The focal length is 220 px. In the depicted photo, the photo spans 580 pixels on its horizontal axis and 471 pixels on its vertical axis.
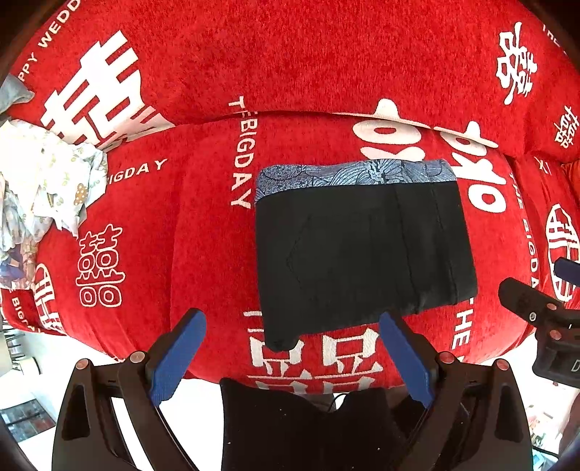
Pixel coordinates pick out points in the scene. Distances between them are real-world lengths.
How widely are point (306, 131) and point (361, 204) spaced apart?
208 mm

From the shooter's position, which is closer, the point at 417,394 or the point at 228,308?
the point at 417,394

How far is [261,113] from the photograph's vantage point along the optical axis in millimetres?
381

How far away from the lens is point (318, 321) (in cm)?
23.4

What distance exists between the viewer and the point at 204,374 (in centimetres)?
31.7

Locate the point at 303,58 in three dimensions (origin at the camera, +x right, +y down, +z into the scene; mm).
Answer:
(23, -294, 250)

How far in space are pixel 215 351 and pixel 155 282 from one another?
0.526 ft

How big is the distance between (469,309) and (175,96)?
66.3 cm

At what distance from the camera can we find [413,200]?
24.2 cm

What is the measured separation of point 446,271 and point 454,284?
2.1 centimetres

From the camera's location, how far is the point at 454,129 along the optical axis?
0.306 m

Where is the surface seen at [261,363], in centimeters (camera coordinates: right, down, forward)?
(-4.2, 17.7, 30.4)

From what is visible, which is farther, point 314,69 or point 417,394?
point 314,69

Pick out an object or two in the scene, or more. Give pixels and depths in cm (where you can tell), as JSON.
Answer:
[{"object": "red sofa seat", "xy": [203, 254], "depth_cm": 34.2}, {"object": "black pants", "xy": [363, 250], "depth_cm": 24.1}, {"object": "crumpled pale garment", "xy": [51, 181]}]

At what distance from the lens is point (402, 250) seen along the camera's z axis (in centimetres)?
23.6

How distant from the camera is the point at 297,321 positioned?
235 millimetres

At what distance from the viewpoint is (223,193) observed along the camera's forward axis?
14.16 inches

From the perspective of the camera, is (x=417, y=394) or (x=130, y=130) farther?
(x=130, y=130)
